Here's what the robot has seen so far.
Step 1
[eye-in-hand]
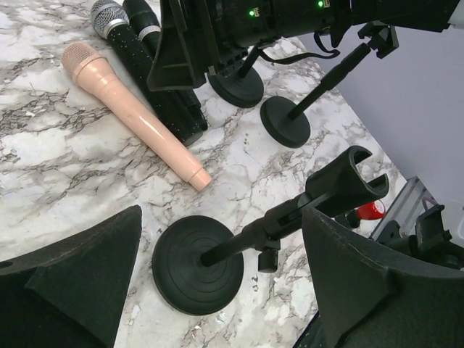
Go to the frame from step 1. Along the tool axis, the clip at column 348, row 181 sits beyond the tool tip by 3.5 cm.
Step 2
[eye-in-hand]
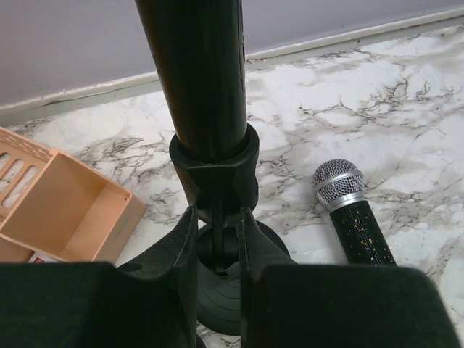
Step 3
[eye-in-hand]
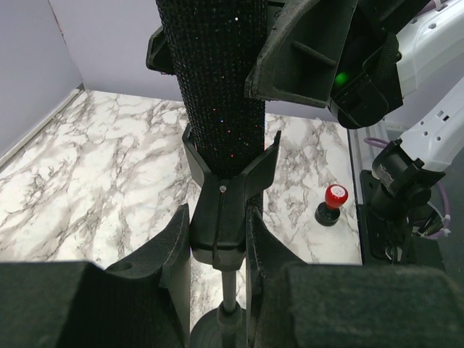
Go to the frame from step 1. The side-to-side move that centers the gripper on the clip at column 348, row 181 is 8.1 cm to the right.
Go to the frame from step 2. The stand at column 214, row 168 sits 12.3 cm from the camera.
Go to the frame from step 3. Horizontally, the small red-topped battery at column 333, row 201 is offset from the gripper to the right.
